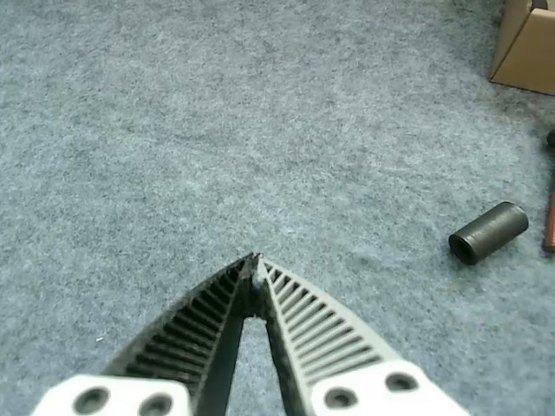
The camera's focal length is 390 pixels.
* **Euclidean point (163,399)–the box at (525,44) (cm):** 24.6
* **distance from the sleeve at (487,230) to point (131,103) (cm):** 22.2
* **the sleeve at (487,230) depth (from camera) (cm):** 18.9
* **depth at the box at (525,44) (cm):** 21.4
